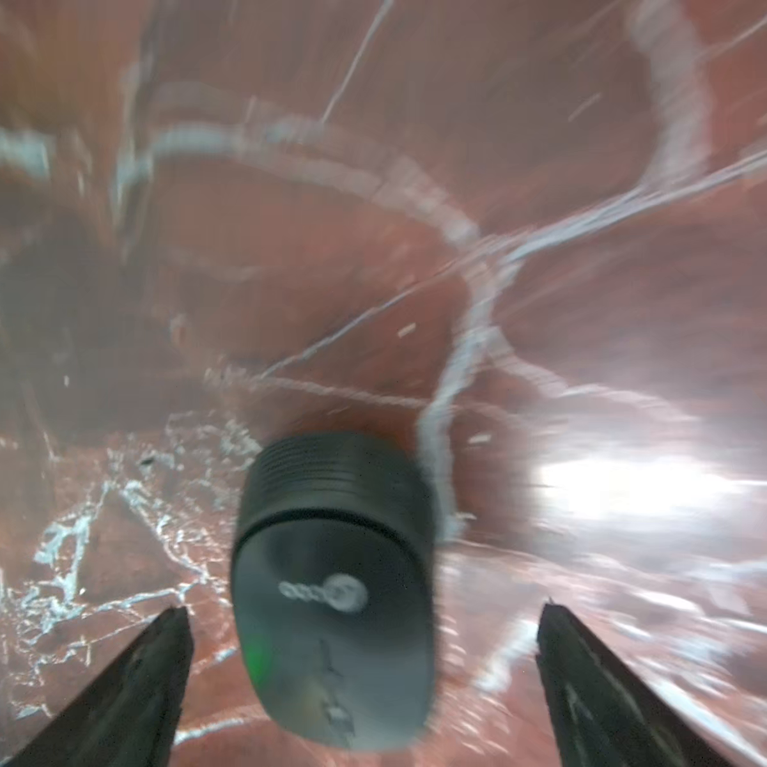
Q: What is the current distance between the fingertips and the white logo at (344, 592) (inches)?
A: 0.5 in
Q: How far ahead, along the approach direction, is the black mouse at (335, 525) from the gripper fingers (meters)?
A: 0.017 m
